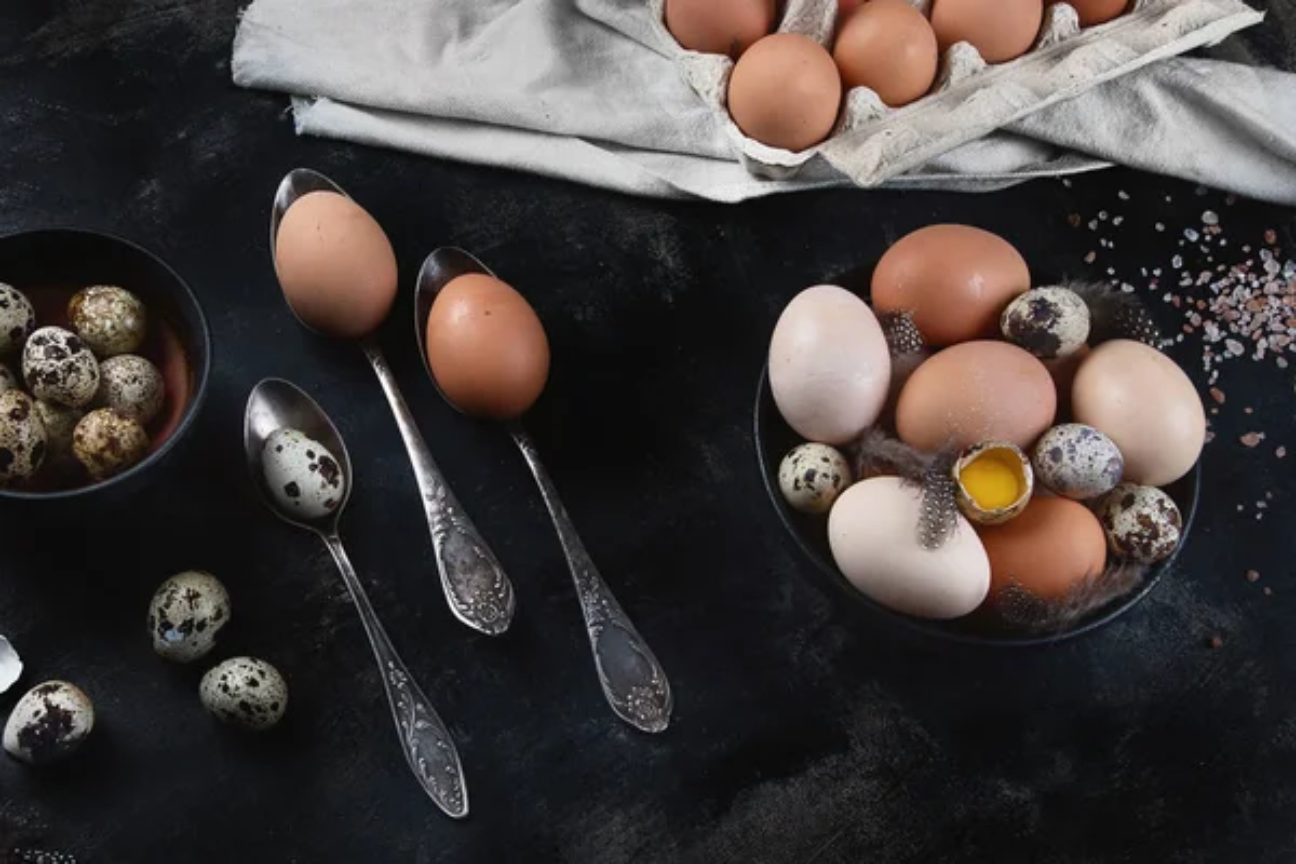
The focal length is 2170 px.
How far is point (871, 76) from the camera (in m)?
0.863
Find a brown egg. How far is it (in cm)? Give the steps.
Pixel: (977, 398)
Edges: (897, 411), (1053, 385)
Apparent size = √((1053 − 897)² + (411 − 385)²) = 158 px
Actual size ≈ 5.6 cm
Depth = focal length × actual size / apparent size = 2170 × 5.6 / 158 = 76.9 cm
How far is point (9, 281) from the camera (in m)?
0.807
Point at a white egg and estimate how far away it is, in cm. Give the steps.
Pixel: (903, 556)
Edges: (834, 506), (979, 603)
Apparent size = √((979 − 834)² + (603 − 506)²) = 174 px
Actual size ≈ 6.0 cm
Depth = focal length × actual size / apparent size = 2170 × 6.0 / 174 = 74.8 cm
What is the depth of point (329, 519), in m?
0.804
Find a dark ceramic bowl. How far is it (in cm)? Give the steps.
Pixel: (955, 629)
Edges: (770, 495), (1132, 608)
Apparent size = √((1132 − 770)² + (608 − 495)²) = 379 px
Actual size ≈ 13.8 cm
Depth = focal length × actual size / apparent size = 2170 × 13.8 / 379 = 79.0 cm
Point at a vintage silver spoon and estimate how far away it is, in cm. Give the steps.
Pixel: (597, 599)
Edges: (428, 258), (657, 729)
Apparent size = √((657 − 428)² + (729 − 258)²) = 524 px
Actual size ≈ 19.1 cm
Depth = focal length × actual size / apparent size = 2170 × 19.1 / 524 = 79.1 cm
